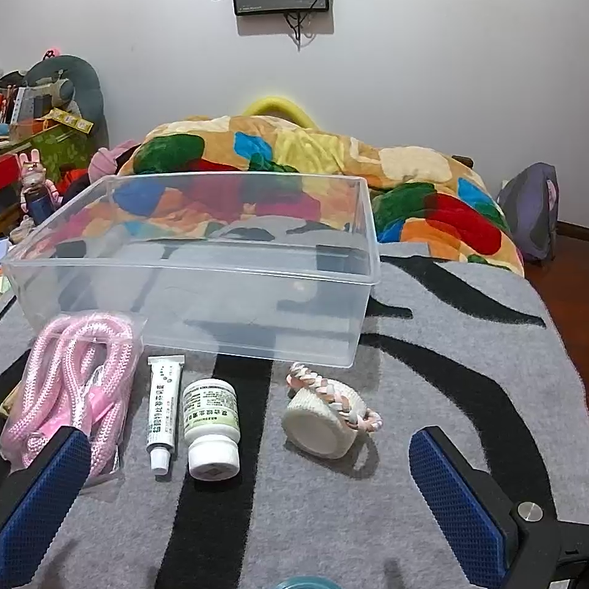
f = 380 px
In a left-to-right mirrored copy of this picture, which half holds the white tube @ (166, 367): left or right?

right

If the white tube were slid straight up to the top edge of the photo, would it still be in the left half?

yes

